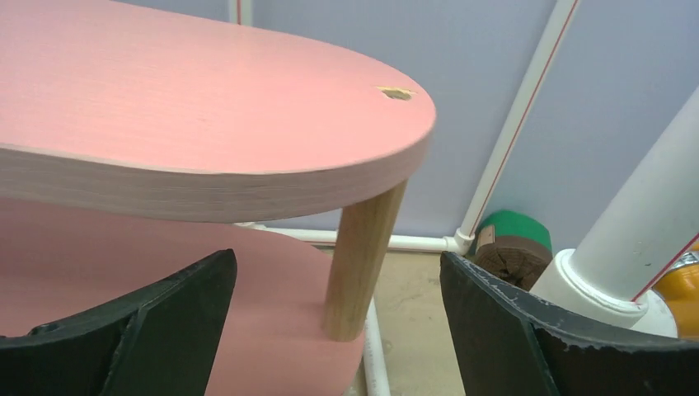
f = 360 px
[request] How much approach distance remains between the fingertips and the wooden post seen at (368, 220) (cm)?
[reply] 3.4
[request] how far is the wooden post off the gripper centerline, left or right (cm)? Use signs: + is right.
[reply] 1.5
